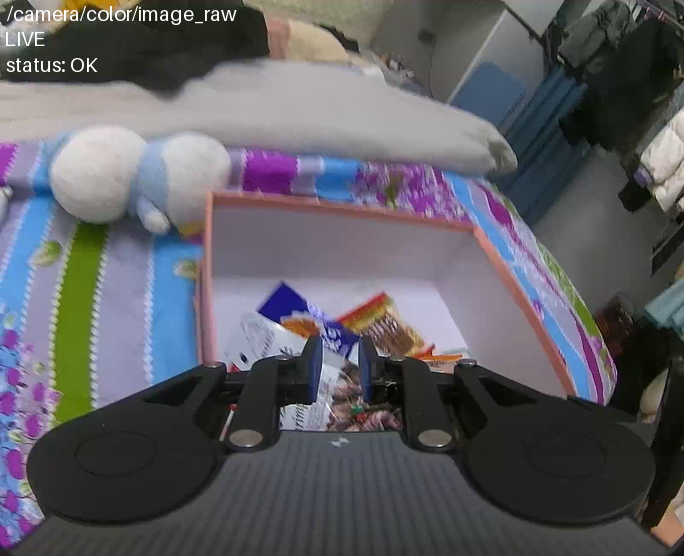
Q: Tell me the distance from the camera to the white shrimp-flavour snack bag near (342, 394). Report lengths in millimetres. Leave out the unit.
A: 251
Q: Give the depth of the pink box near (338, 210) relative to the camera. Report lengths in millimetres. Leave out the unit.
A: 308
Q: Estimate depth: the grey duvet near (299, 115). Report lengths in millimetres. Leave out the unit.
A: 523
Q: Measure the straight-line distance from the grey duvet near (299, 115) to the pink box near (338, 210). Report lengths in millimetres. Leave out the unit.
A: 314
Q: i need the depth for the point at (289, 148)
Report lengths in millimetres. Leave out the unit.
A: 472
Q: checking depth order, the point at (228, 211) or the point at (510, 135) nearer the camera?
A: point at (228, 211)
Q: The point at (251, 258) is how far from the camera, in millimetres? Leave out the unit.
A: 322
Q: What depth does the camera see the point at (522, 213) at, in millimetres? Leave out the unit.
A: 2101
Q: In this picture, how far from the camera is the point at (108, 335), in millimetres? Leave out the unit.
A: 239
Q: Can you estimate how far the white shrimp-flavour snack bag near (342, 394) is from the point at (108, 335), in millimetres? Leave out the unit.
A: 226
